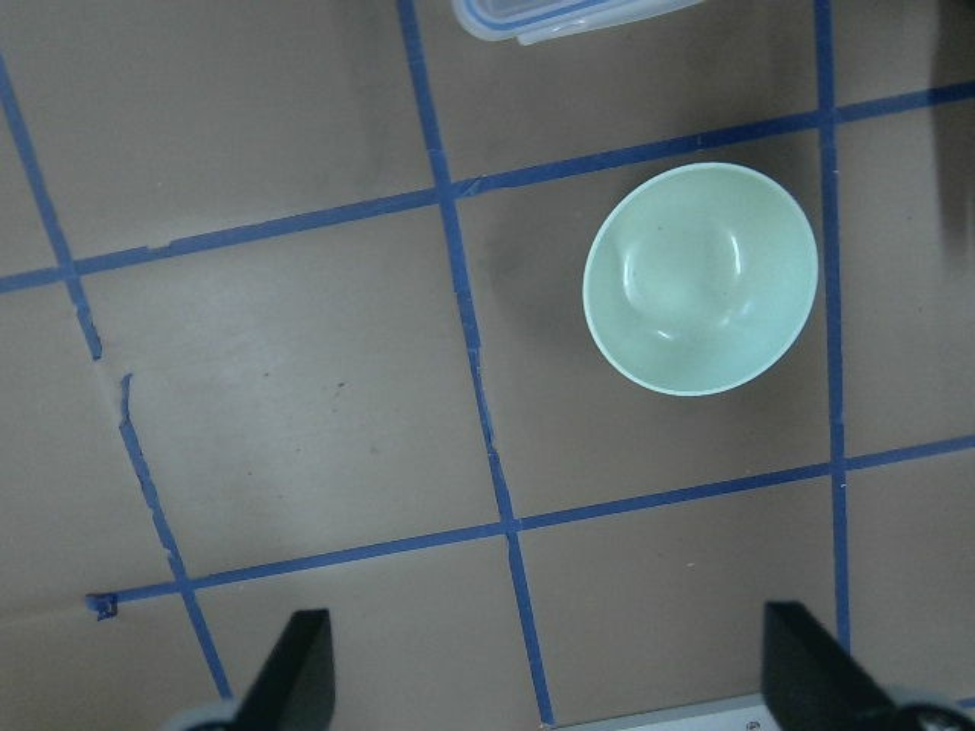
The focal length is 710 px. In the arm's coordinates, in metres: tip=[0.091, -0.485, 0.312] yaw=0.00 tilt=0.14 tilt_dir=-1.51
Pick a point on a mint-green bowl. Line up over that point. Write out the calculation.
Mint-green bowl: pixel (701, 277)
Where the gripper would land: (504, 332)
Gap right in the image ≈ 0.127 m
Gap up in the image ≈ 0.034 m
Image right, in the arm's axes = (cos(yaw), sin(yaw)) = (cos(0.00), sin(0.00)) = (1.000, 0.000)
Image up, in the arm's axes = (-sin(yaw), cos(yaw)) = (0.000, 1.000)
Move = gap right × image right + gap up × image up = 0.127 × (1.000, 0.000) + 0.034 × (0.000, 1.000) = (0.127, 0.034) m
Target = tip + move = (0.091, -0.485) + (0.127, 0.034) = (0.218, -0.451) m
Distance to move = √(0.127² + 0.034²) = 0.131 m
Lined up to begin with (within 0.02 m)? 0.131 ≥ 0.02, so no
